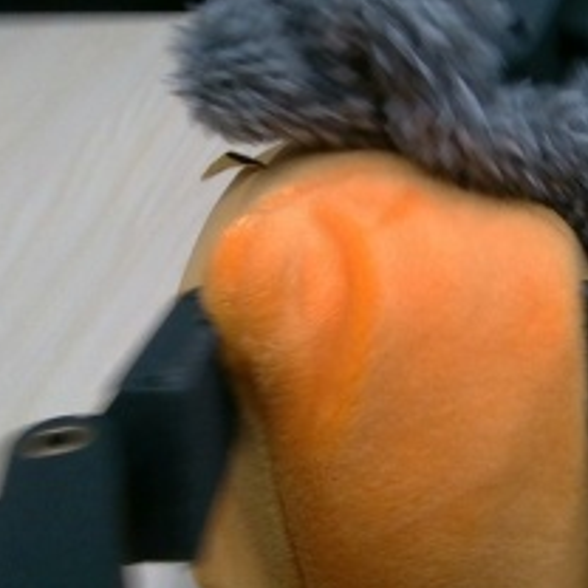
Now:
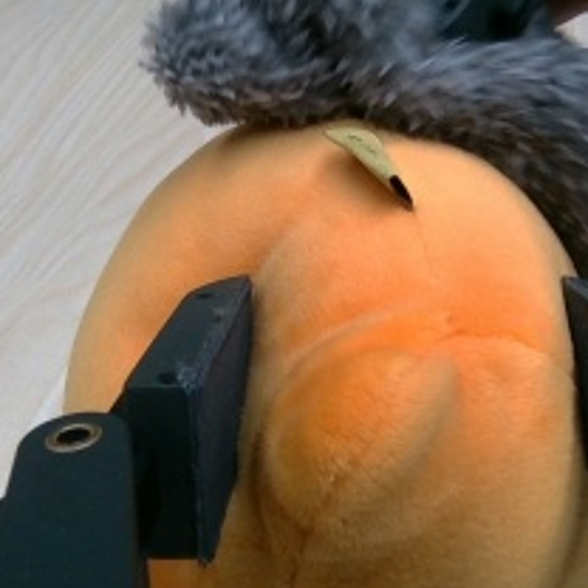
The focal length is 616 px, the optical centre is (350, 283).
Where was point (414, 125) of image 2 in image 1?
moved
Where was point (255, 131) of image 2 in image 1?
moved
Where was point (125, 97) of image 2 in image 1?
[198, 155]
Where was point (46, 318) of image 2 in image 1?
hidden
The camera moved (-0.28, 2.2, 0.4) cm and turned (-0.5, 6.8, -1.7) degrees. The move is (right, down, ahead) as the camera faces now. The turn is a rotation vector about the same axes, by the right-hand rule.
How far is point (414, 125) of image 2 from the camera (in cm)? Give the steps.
In image 1: it moved, so can't triangulate
Estimated depth ≈ 10.6 cm
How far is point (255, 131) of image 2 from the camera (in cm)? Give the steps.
In image 1: it moved, so can't triangulate
Estimated depth ≈ 10.3 cm
